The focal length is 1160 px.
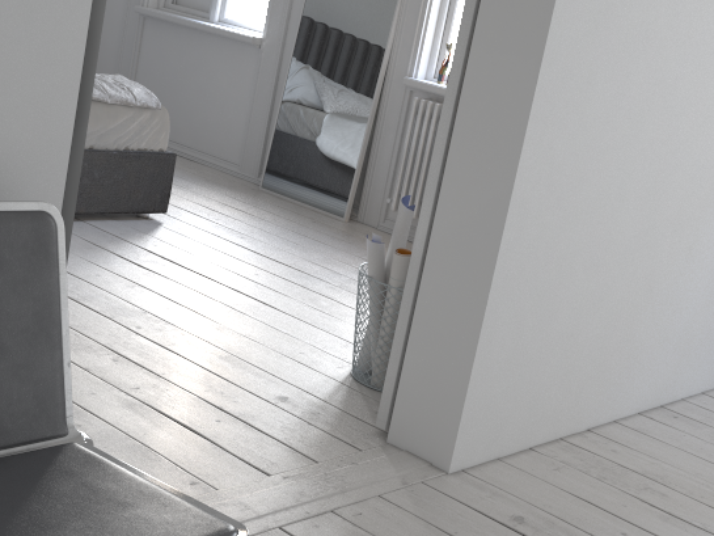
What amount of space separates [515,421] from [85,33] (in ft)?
6.18

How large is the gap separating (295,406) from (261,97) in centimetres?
362

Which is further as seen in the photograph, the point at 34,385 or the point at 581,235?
the point at 581,235

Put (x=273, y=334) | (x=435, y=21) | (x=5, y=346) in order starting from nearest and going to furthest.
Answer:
1. (x=5, y=346)
2. (x=273, y=334)
3. (x=435, y=21)

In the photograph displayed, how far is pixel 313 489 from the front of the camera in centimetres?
288

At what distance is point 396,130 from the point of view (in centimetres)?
609

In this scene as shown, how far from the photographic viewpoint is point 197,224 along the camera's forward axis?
546 centimetres

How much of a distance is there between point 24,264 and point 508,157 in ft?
4.95

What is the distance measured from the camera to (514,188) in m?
2.96

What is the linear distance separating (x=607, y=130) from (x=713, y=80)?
0.64 metres

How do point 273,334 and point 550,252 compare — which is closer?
point 550,252

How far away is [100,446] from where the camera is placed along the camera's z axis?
291 centimetres

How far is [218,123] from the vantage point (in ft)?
23.0

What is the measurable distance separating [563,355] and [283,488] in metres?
1.02

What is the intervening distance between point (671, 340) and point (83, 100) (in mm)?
2620

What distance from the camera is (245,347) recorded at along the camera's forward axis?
385 cm

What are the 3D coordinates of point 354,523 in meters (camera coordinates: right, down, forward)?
(0.00, 0.60, 2.75)

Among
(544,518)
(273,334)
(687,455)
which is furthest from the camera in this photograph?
(273,334)

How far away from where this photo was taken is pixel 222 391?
343cm

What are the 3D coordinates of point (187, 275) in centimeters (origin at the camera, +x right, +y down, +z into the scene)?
(-65, 3, 457)

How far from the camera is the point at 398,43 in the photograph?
6052 mm

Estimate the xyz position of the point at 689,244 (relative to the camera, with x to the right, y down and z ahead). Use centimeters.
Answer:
(113, -8, 388)
